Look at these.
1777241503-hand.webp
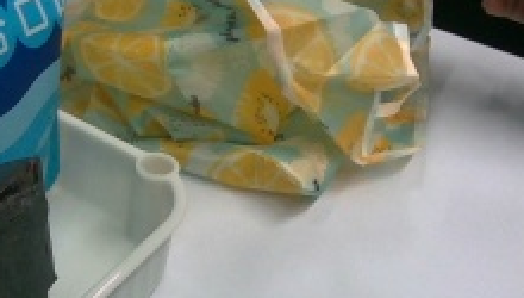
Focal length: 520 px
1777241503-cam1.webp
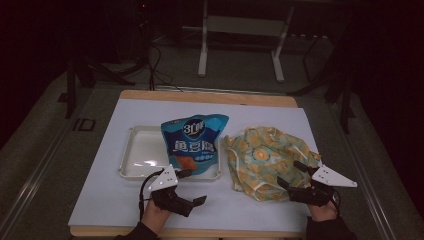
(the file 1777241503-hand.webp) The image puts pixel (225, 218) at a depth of 0.236 m.
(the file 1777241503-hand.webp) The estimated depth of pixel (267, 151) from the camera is 0.245 m.
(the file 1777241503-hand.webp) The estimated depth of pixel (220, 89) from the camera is 0.233 m.
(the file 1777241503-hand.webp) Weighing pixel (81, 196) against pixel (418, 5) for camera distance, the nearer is pixel (81, 196).
